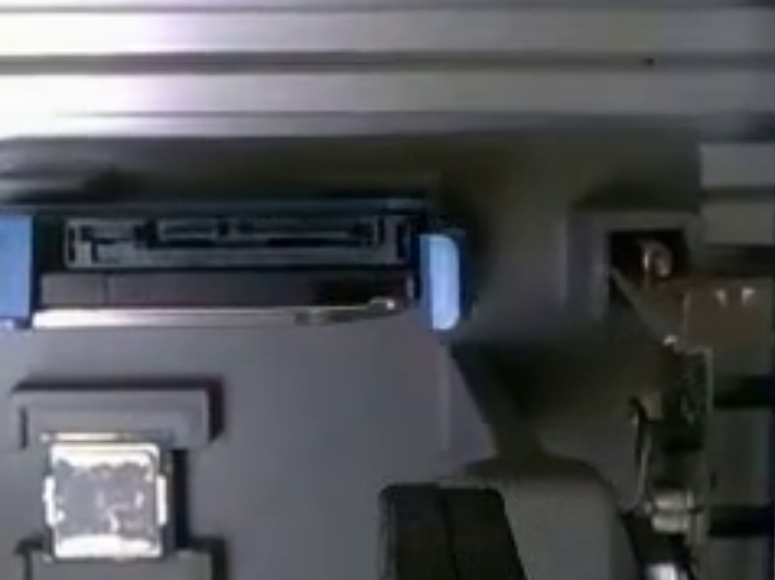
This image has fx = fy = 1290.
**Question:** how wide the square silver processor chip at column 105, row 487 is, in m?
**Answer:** About 0.035 m.

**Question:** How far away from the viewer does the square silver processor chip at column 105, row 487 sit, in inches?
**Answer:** About 14.3 in.

